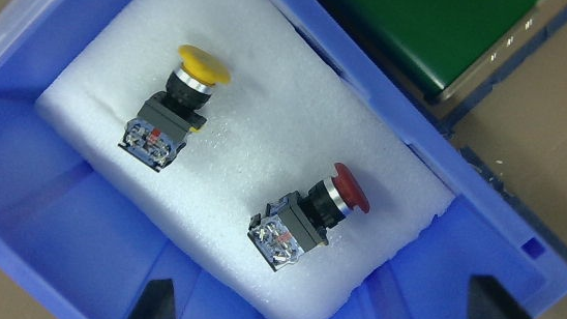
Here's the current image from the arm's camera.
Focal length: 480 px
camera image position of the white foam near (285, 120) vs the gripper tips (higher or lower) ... higher
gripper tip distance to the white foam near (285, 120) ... 152mm
